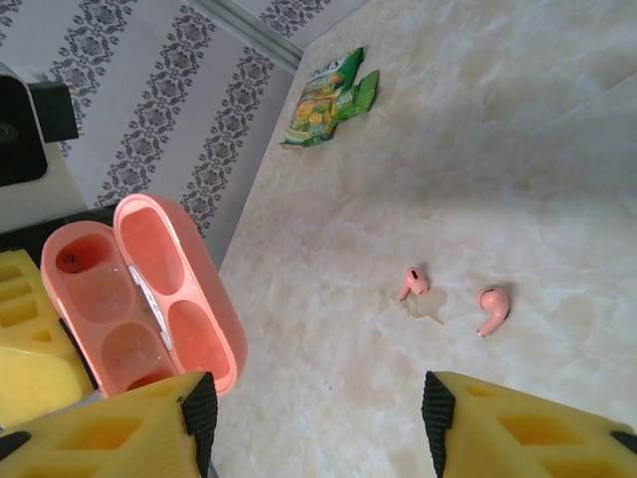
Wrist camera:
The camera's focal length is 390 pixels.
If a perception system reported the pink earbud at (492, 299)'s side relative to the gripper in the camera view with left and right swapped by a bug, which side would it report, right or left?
Left.
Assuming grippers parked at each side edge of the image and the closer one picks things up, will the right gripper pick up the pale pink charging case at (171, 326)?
No.
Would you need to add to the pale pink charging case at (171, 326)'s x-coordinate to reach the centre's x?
Yes.
